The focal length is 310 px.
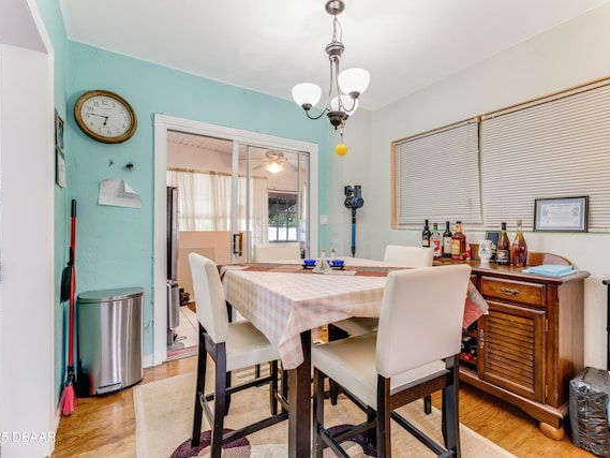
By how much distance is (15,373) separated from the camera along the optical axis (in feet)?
5.26

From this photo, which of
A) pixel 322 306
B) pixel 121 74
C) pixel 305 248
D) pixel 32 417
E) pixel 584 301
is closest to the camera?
pixel 322 306

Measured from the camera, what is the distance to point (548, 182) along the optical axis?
2.25m

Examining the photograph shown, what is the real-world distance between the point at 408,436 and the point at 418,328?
0.96 metres

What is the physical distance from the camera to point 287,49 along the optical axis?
2.55 metres

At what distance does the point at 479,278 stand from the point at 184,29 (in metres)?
2.76

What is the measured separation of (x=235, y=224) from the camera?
10.6 feet

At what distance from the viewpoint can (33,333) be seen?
1633mm

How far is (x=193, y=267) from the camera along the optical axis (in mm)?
1628

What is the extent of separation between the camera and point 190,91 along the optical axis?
293cm

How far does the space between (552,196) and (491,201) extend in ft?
1.48

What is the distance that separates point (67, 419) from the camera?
6.38 feet

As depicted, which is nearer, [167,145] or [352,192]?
[167,145]

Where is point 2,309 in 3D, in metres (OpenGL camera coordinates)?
(-1.49, -0.40, -1.58)

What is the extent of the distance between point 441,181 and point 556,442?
2.14 meters

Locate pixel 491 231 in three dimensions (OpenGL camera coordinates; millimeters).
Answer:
(1573, -18, -2595)

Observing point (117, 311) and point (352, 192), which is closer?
point (117, 311)

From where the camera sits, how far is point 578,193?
6.84 feet

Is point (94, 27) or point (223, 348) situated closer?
point (223, 348)

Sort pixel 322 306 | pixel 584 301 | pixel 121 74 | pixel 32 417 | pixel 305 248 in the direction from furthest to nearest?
pixel 305 248 → pixel 121 74 → pixel 584 301 → pixel 32 417 → pixel 322 306

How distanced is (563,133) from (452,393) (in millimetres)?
2006

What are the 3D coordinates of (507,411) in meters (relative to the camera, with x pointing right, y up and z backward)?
(1.32, -1.18, -2.00)

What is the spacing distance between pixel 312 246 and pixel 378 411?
8.23ft
